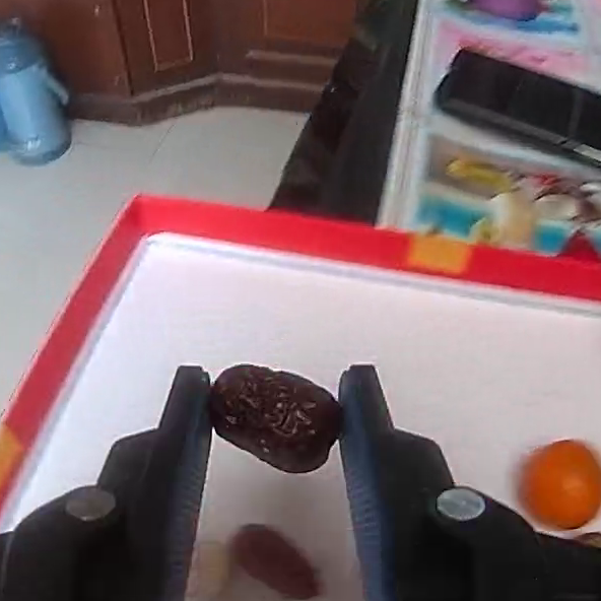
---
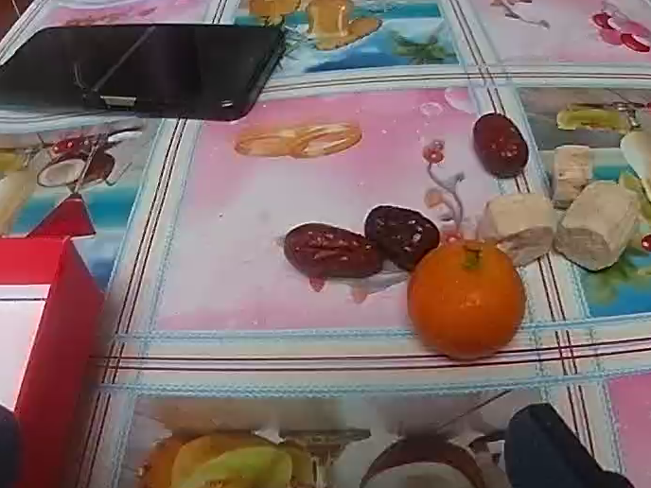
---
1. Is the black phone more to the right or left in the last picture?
Left.
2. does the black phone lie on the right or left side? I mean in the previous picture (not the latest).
Right.
